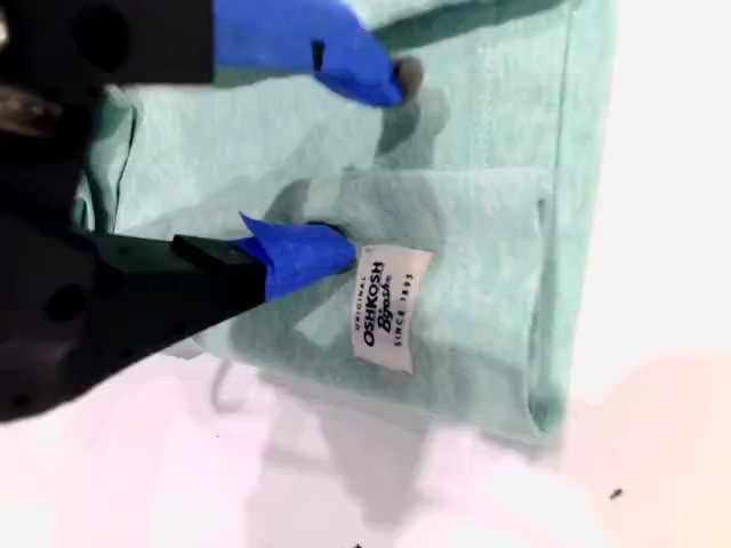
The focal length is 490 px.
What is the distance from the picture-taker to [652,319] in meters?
0.10

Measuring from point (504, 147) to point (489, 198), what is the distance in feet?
0.05

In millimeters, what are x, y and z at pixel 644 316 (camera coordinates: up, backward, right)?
(-12, -100, 51)

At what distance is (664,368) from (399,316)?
5.5cm

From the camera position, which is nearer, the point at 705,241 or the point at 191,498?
the point at 705,241

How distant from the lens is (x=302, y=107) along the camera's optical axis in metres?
0.14

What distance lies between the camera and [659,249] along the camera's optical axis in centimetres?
9.8

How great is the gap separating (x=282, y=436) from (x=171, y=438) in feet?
0.19

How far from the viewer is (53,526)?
24.3cm

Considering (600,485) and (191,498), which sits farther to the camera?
(191,498)

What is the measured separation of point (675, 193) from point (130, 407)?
198 mm

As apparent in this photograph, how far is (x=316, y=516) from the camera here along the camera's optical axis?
0.460 ft

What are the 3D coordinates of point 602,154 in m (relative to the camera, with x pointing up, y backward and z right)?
(0.025, -0.103, 0.044)

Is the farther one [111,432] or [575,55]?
[111,432]

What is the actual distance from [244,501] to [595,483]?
0.11 meters

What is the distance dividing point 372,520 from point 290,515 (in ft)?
0.10

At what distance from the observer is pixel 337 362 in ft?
0.43

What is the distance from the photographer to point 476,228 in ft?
0.36

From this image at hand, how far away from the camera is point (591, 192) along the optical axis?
104mm

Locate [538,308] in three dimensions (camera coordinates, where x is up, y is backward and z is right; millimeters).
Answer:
(-11, -106, 32)

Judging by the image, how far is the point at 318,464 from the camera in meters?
0.14
